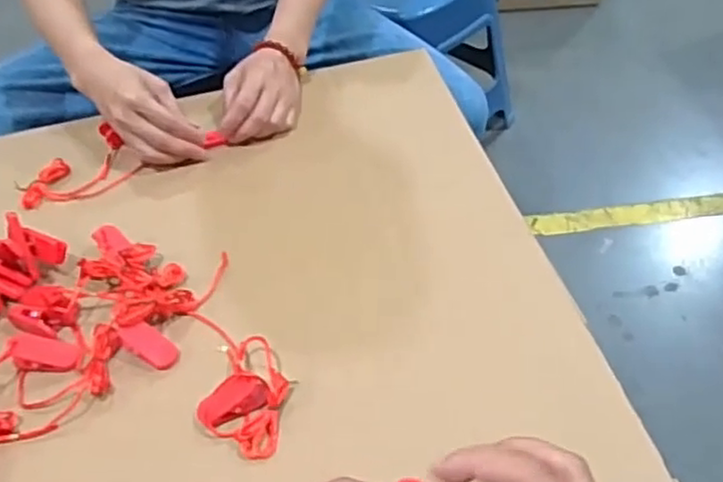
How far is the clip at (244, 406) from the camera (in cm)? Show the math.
Edges: (262, 336), (219, 439)
Physical size ≈ 7.9 cm
Size in the image = √((262 − 219)² + (439 − 336)²) = 112 px
Focal length ≈ 680 px
Distance from the camera = focal length × physical size ÷ size in the image = 680 × 7.9 ÷ 112 = 48.0 cm
